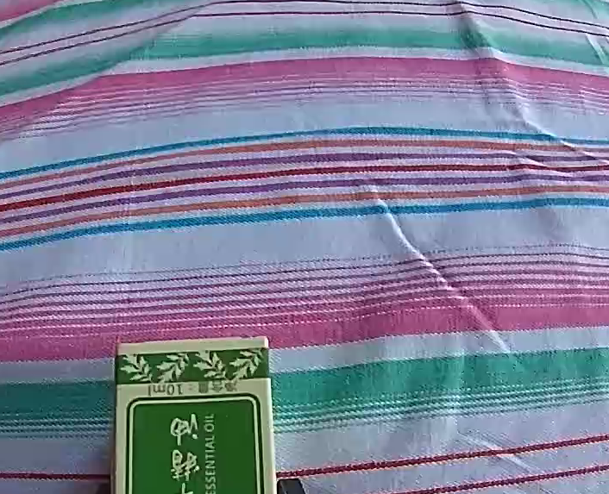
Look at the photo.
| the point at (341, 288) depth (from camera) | 143 millimetres |
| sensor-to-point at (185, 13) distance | 205 millimetres |
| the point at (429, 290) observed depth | 143 millimetres |
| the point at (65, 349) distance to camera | 130 millimetres |
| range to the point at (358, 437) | 122 millimetres |
